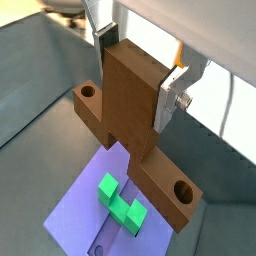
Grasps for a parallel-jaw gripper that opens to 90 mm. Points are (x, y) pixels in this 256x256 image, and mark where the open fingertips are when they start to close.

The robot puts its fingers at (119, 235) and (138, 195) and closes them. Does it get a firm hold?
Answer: Yes

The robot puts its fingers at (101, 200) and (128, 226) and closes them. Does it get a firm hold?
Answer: No

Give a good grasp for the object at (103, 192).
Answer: [[115, 226], [135, 194]]

